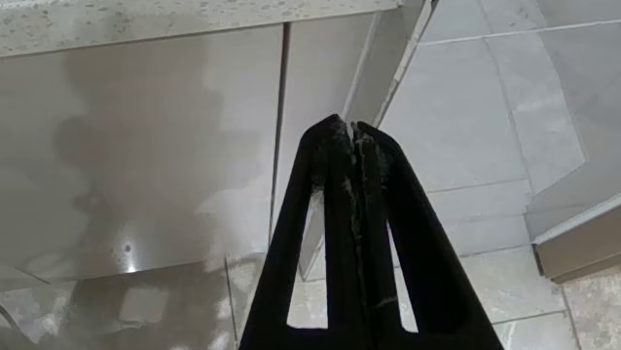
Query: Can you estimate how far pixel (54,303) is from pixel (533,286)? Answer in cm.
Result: Roughly 70.9 centimeters in a straight line.
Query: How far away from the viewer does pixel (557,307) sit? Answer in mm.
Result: It's roughly 935 millimeters from the lens.
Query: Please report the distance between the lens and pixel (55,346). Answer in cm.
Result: It's 89.4 centimeters away.
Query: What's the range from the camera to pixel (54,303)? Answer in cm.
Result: It's about 90.9 centimeters away.
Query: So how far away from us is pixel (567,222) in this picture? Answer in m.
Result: It's about 0.819 meters away.
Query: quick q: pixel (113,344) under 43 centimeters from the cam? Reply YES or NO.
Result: NO.
